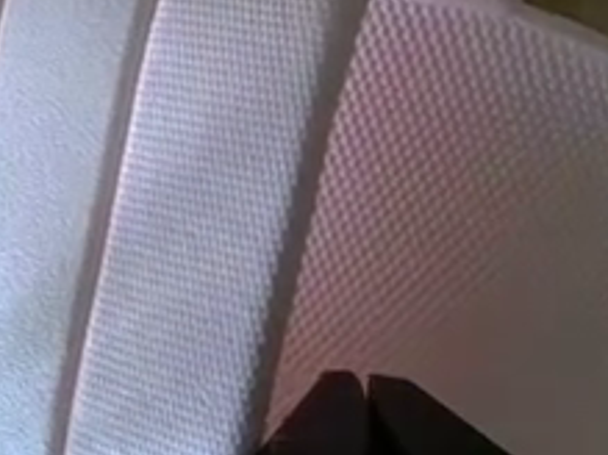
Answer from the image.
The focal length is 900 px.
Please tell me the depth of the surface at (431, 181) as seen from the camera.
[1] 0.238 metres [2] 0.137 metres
[2] 0.137 metres

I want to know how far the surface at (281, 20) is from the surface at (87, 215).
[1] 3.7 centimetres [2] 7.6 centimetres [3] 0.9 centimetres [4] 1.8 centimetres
[1] 3.7 centimetres

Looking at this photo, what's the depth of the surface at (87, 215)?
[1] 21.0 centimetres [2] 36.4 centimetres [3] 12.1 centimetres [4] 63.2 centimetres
[3] 12.1 centimetres

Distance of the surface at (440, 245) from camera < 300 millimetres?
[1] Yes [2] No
[1] Yes

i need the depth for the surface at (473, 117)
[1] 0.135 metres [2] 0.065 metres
[1] 0.135 metres

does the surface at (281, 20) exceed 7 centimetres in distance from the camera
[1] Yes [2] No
[1] Yes

